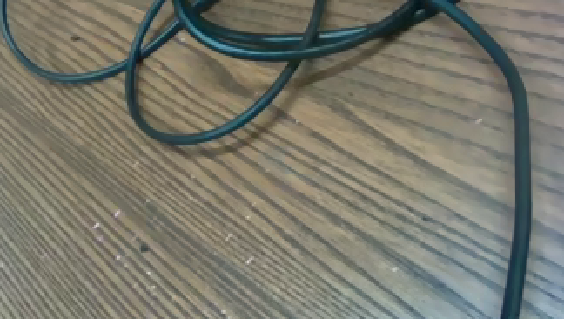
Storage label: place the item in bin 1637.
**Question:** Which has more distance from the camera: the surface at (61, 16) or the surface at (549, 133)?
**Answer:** The surface at (61, 16).

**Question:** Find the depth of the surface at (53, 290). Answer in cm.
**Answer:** About 21.9 cm.

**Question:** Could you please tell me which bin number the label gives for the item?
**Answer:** Bin 1637

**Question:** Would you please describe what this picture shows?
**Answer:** The picture shows a dark cable lying in loose loops on a brown wood-grain surface with a few small specks on it.

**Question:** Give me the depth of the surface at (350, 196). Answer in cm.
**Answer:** About 19.6 cm.

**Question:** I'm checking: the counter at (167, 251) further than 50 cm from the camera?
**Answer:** No.

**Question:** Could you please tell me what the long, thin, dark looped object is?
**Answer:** It appears to be a dark cable or cord.

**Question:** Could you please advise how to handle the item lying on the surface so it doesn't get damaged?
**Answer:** Coil it loosely, without sharp bends.

